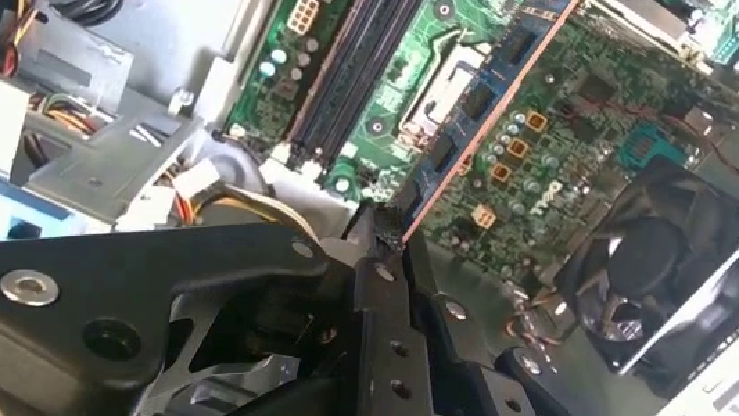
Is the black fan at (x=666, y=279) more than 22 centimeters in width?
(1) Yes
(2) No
2
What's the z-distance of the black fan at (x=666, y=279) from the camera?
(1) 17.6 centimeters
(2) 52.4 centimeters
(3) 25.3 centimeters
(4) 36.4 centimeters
3
